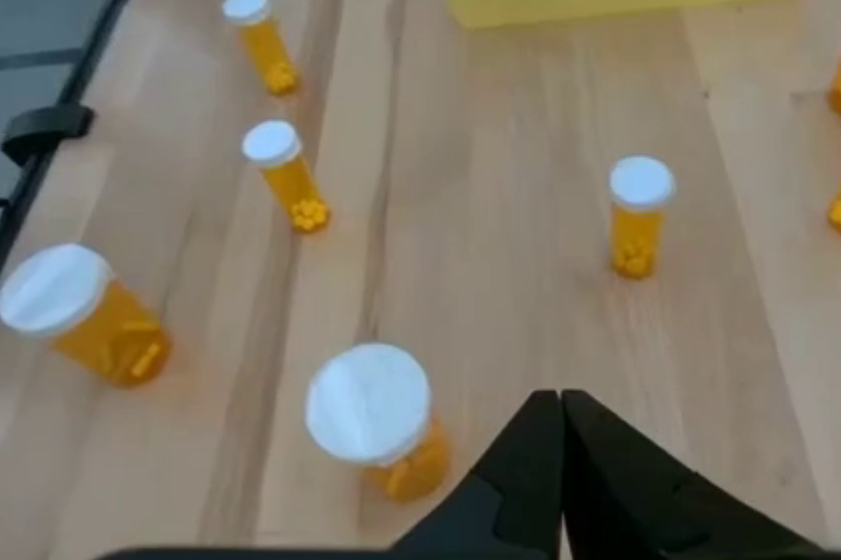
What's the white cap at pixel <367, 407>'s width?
around 0.046 meters
